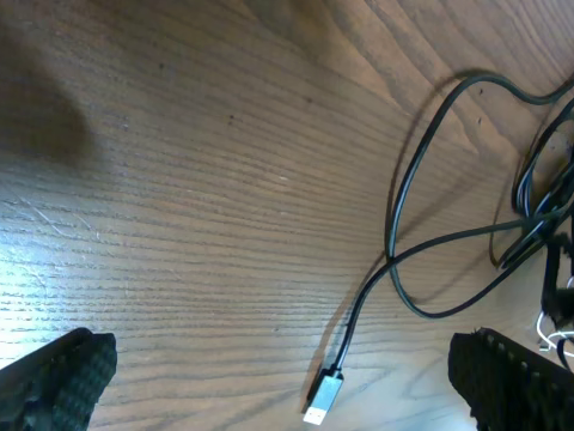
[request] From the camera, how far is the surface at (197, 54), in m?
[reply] 0.132
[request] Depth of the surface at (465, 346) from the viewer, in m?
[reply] 0.093
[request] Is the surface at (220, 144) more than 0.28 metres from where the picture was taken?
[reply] no
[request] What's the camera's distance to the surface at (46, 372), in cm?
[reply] 7.2
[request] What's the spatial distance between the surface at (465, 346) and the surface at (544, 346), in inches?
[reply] 26.1
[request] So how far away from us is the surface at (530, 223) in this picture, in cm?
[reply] 37.3
